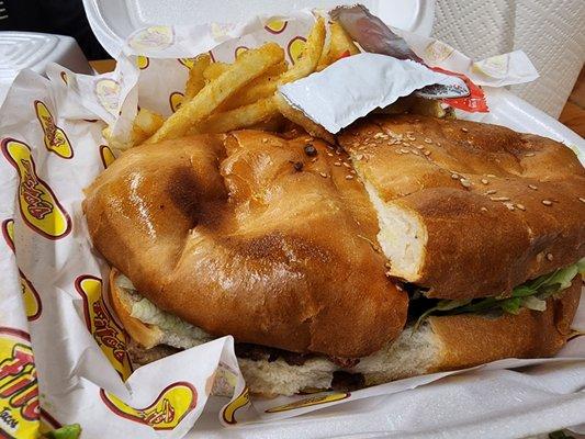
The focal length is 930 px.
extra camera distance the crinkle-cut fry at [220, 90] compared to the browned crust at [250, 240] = 4.9cm.
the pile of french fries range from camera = 37.6cm.
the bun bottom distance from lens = 32.7cm.
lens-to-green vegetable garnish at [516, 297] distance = 33.9cm.
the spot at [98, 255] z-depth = 33.4cm.
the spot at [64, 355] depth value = 29.3cm.
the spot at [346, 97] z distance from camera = 36.5cm.
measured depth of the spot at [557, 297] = 35.5cm.
